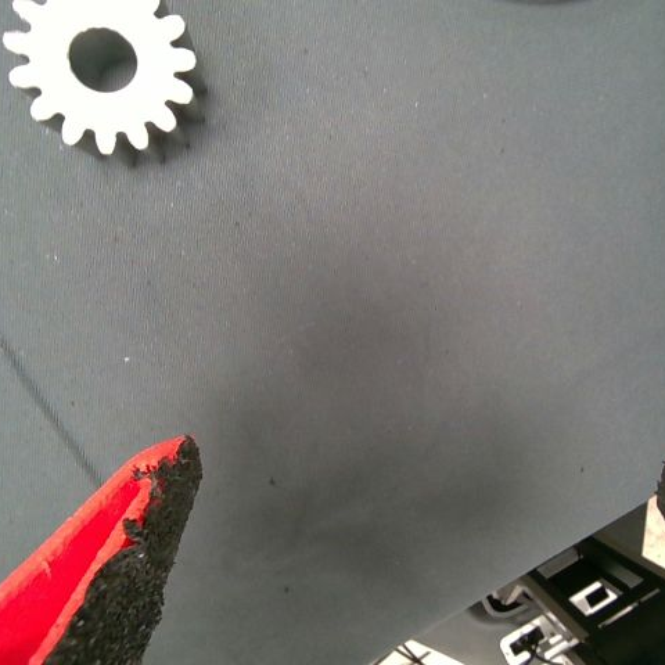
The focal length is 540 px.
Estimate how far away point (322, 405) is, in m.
0.174
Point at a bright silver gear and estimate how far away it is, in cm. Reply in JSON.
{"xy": [121, 111], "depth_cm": 12.7}
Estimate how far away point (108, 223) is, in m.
0.152
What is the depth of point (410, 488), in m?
0.185
